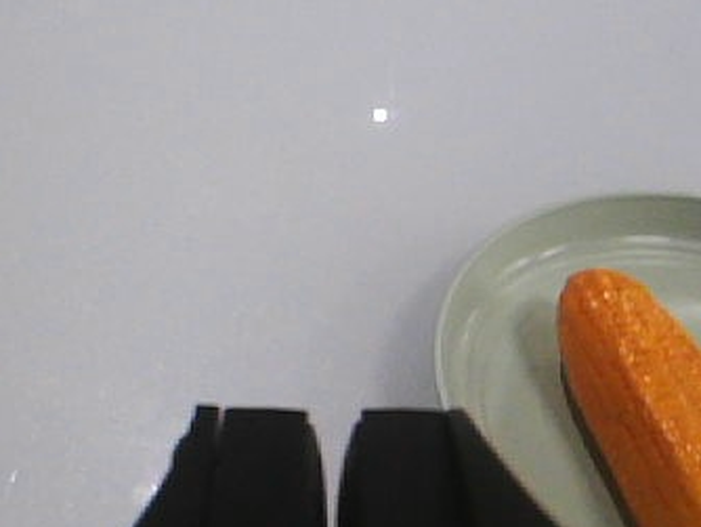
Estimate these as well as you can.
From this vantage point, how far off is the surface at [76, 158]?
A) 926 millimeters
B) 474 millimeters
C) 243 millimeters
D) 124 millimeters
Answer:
B
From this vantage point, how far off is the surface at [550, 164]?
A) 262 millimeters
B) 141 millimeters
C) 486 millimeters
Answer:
C
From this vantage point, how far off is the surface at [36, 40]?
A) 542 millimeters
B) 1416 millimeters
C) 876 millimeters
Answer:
A
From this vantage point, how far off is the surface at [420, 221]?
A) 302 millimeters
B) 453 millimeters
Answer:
B
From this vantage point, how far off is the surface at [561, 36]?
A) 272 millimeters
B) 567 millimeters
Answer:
B
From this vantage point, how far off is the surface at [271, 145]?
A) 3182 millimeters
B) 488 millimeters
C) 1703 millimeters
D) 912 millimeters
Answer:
B
